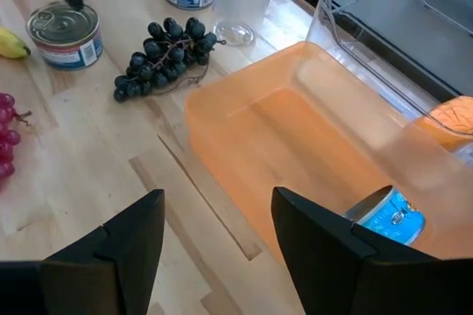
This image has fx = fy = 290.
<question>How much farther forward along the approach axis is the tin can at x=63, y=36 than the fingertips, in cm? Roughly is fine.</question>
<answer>27</answer>
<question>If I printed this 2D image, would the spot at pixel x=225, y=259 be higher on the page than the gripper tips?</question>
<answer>no</answer>
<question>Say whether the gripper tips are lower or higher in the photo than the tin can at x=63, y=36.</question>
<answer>lower</answer>
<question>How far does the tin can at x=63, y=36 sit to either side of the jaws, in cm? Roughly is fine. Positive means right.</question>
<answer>-17</answer>
